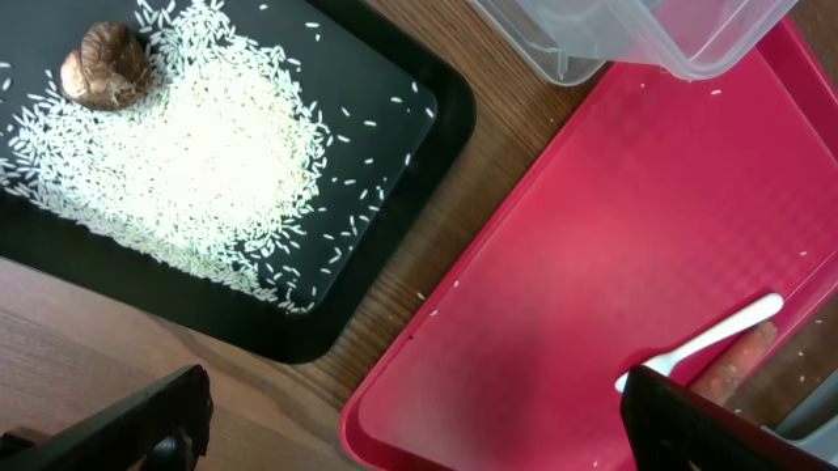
[request] What is the forward (approach-axis) distance from the jaw tips to the white plastic spoon near column 766, row 306?
[reply] 22 centimetres.
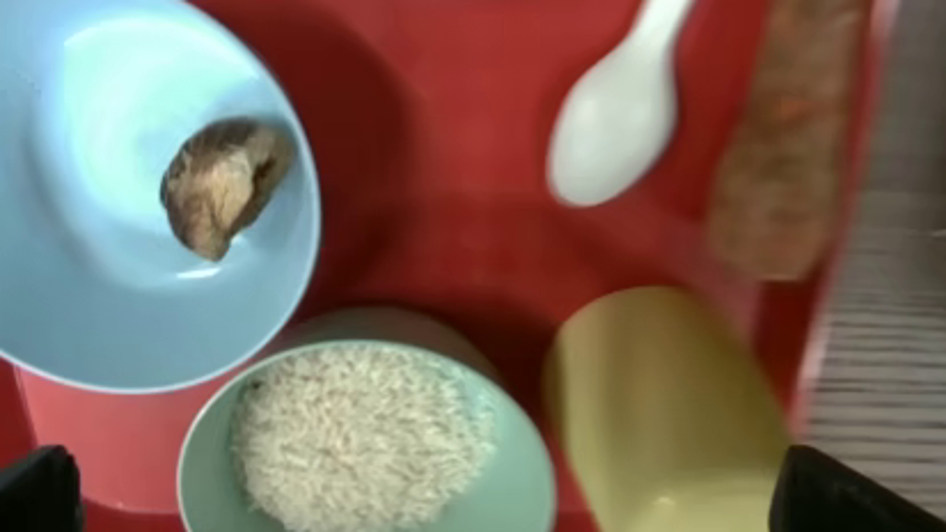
[request] What is the forward (approach-axis) distance from the jaw tips to the light-blue bowl near column 60, row 72?
[reply] 16 centimetres.
